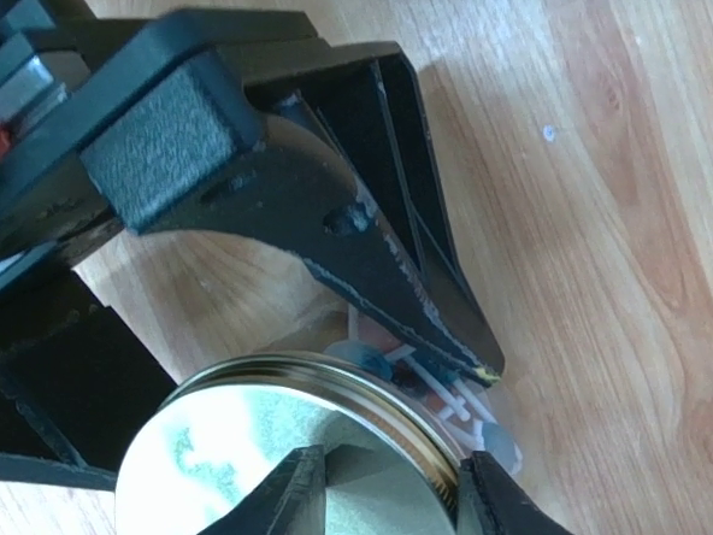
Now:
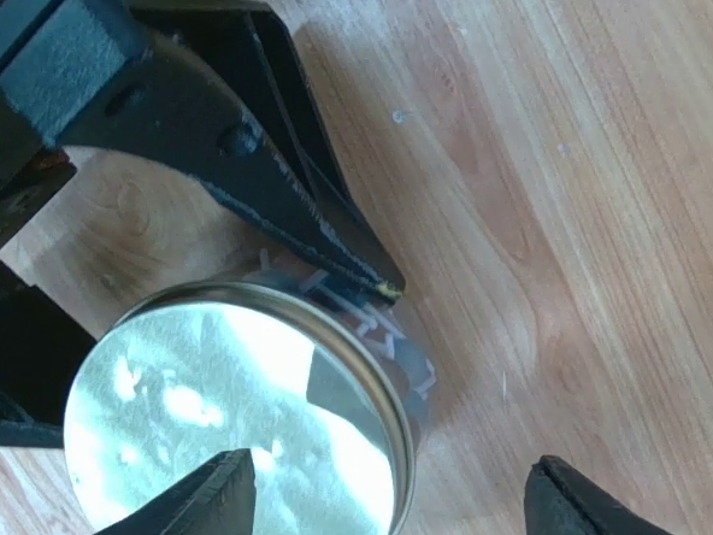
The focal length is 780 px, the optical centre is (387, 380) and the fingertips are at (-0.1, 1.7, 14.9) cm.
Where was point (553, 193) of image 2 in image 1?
out of view
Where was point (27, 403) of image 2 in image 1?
[81, 445]
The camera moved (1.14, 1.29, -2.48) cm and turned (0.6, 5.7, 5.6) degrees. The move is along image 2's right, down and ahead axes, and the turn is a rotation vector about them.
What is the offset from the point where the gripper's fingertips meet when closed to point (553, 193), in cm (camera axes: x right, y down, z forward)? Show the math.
Same point in image 1: out of view, so can't triangulate
Depth ~ 21.0 cm
Right of the camera = (x - centre x) * depth / focal length = (553 - 387) * 21.0 / 780 = 4.5 cm
Down from the camera = (y - centre y) * depth / focal length = (193 - 380) * 21.0 / 780 = -5.0 cm
Offset = (right, down, depth) - fingertips = (4.5, -5.0, 21.0) - (-0.1, 1.7, 14.9) = (4.6, -6.7, 6.1) cm
Would closing now pinch that exact spot? no
